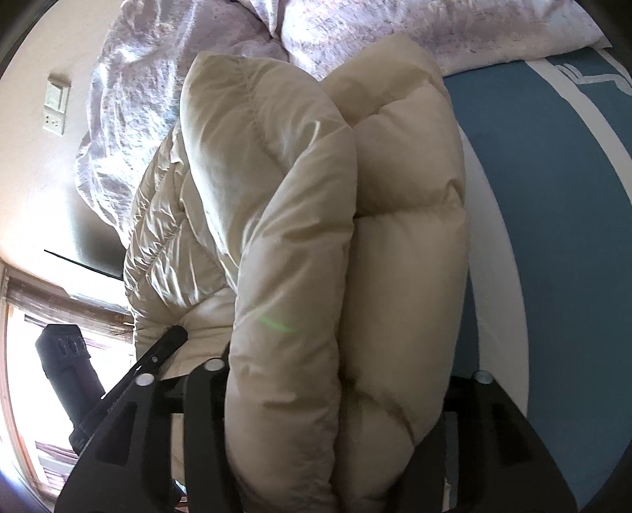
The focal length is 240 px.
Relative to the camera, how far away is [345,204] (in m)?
0.063

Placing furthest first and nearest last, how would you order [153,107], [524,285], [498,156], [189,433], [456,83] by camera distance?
[153,107], [456,83], [498,156], [524,285], [189,433]

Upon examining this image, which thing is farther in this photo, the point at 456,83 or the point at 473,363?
the point at 456,83

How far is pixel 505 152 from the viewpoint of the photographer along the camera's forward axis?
0.107 m

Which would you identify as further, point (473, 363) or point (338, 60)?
point (338, 60)

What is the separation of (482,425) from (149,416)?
9.6cm

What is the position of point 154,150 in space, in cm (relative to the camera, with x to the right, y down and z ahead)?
(-23.5, -15.4, 27.4)

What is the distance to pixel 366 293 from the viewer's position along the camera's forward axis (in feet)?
0.201

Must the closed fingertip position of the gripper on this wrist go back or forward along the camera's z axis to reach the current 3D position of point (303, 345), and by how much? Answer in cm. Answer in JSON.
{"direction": "back", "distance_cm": 7.4}

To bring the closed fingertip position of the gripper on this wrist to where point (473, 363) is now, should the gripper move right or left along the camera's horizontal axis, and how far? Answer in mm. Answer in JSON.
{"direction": "right", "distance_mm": 78}

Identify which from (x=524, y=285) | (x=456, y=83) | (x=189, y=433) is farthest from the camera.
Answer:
(x=456, y=83)

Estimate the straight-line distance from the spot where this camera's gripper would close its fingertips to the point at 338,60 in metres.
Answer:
0.225

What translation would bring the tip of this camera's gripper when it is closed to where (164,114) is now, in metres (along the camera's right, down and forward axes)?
(-0.189, -0.213, 0.093)

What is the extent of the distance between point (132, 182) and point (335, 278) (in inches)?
18.43

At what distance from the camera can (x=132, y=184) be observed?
1.137 ft

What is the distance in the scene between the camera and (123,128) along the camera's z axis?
23.2 centimetres

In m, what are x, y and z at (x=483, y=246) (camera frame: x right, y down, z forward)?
(0.089, -0.006, 0.108)

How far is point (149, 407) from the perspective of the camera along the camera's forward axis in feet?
0.168

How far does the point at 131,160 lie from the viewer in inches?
11.46

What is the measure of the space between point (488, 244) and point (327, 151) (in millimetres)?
101

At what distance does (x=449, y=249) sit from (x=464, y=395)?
52mm

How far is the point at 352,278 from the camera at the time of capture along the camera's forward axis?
0.212 ft

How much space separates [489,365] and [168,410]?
0.459ft

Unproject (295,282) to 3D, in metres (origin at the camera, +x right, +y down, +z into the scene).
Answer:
(-0.005, 0.006, 0.057)

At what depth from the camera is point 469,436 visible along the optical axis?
0.047 meters

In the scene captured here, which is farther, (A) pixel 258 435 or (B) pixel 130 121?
(B) pixel 130 121

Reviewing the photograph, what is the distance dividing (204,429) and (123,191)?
49.8 cm
